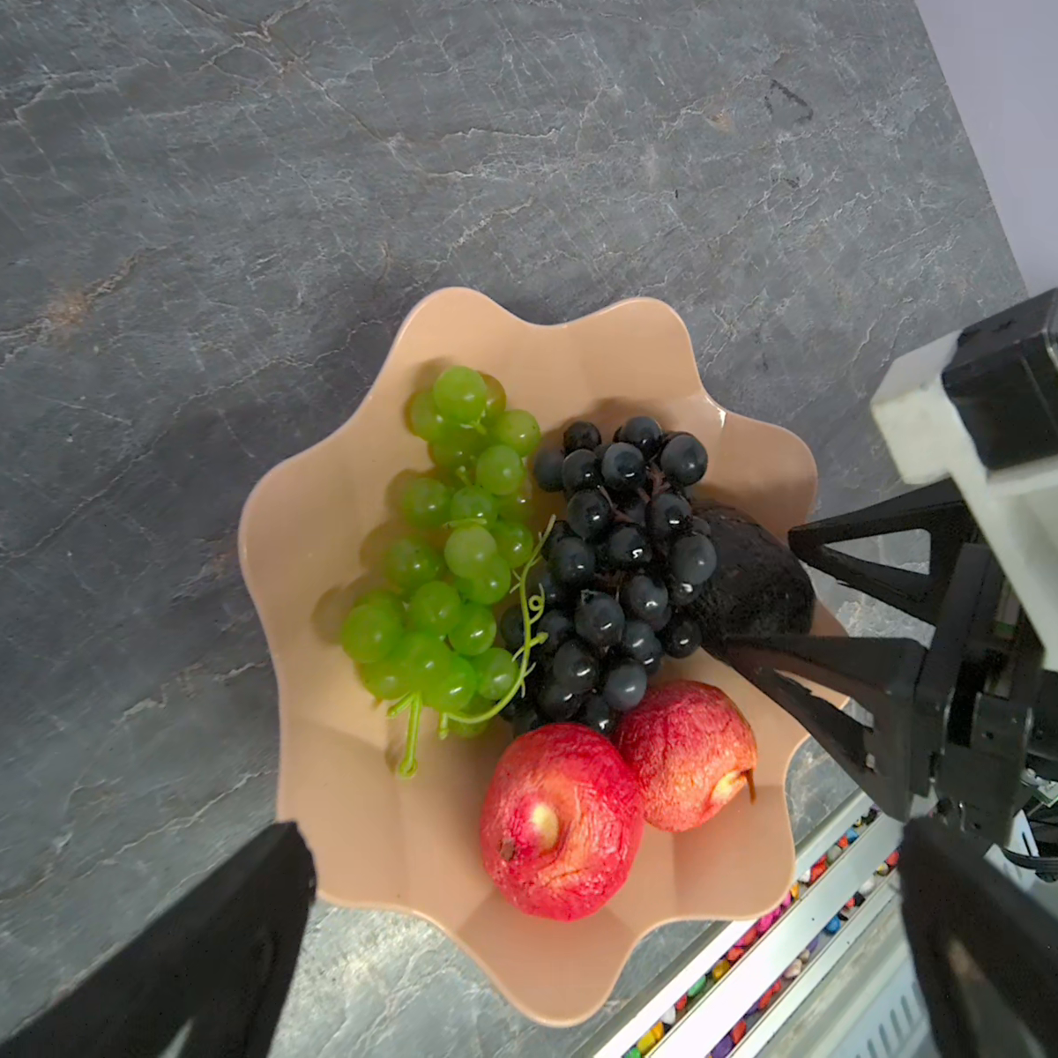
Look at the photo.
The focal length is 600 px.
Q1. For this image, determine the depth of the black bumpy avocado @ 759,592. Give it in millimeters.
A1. 250

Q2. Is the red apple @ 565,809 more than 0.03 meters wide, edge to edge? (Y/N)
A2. Y

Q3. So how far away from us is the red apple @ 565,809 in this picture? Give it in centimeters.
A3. 20.1

